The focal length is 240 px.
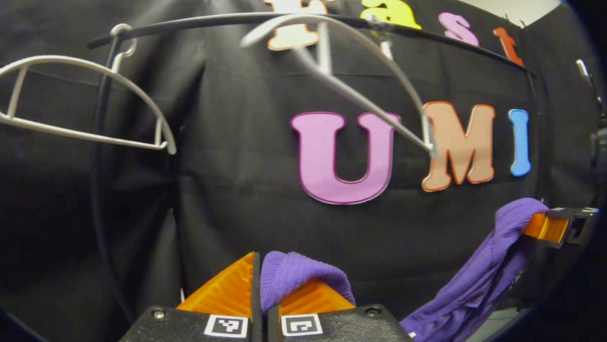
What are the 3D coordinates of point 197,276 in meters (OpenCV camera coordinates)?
(-0.286, 0.358, 0.561)

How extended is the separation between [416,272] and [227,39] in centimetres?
102.5

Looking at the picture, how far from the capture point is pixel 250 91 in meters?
0.610

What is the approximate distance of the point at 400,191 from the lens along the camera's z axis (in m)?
0.609

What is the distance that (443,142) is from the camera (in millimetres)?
587

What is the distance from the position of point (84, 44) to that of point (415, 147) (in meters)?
0.823

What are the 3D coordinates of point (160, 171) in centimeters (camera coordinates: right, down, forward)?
(-35.8, 1.0, 50.8)

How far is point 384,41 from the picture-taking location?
25.3 centimetres

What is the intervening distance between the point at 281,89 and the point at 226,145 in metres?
0.238

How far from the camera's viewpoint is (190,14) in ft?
1.633

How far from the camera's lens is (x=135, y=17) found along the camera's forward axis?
309 mm

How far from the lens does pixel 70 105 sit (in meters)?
0.218

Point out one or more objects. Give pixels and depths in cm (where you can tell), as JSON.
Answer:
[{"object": "purple knitted garment", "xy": [475, 288]}, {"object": "bare white hanger", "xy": [344, 76]}, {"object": "black rail", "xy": [235, 19], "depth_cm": 21.1}]

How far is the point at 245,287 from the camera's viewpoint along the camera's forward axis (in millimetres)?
100

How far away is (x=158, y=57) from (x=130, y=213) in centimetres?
43.1

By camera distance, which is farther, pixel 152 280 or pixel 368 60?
pixel 368 60
